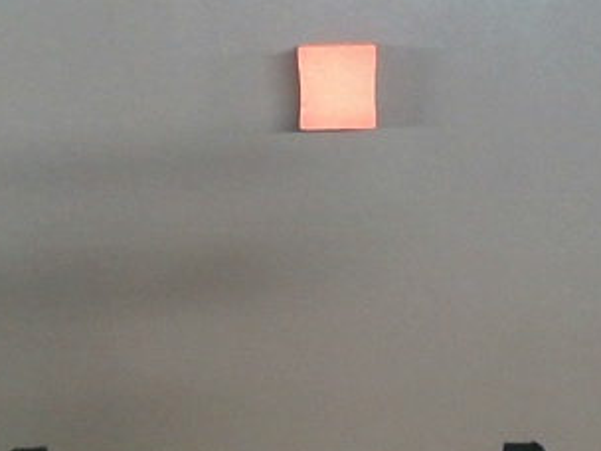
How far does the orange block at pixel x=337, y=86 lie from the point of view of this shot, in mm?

About 585 mm from the camera.

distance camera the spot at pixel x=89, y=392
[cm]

I'd estimate 71.1 cm.

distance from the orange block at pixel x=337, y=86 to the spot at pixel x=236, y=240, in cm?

I'd say 16.8 cm.

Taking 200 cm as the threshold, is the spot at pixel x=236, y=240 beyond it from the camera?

no

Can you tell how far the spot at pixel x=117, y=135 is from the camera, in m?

0.646 m.

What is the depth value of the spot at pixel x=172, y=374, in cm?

It's about 70.3 cm away.

